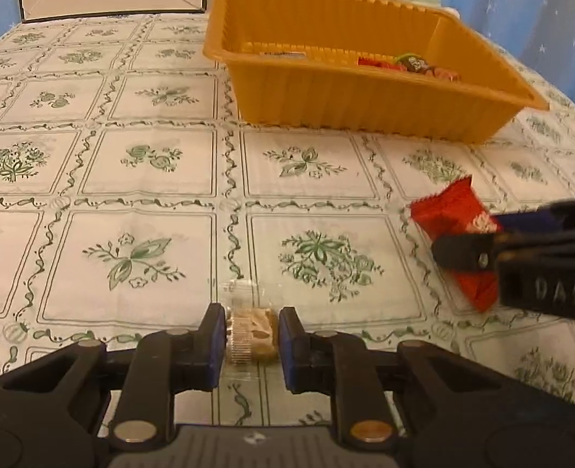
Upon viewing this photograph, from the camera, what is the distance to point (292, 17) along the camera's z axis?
1.264ft

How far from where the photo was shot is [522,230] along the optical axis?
184 mm

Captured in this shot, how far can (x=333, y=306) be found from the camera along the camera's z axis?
0.622 feet

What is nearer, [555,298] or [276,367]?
[555,298]

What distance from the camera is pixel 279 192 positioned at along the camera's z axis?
24.3 centimetres

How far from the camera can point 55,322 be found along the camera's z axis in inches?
6.25

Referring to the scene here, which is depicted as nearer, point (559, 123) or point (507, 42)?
point (559, 123)

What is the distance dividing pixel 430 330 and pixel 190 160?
0.176 m

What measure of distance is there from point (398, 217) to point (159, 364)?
190 millimetres

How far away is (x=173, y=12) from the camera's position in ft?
1.566

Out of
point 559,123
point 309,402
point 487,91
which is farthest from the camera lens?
point 559,123

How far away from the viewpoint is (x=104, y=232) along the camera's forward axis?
200 millimetres

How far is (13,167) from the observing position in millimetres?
225

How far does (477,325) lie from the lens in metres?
0.191

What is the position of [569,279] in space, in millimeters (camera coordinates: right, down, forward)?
(90, 15, 105)

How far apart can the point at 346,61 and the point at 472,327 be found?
310mm

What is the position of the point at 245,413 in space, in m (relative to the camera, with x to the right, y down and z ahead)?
(-0.016, 0.071, 0.148)

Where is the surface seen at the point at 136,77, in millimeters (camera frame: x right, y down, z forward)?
(-134, -141, 326)

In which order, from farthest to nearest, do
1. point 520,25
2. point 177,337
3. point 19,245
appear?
1. point 520,25
2. point 19,245
3. point 177,337

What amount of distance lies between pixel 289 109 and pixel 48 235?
0.183 metres

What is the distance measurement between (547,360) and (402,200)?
0.135 metres

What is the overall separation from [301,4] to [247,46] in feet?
0.244

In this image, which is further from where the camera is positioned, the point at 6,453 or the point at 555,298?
the point at 555,298
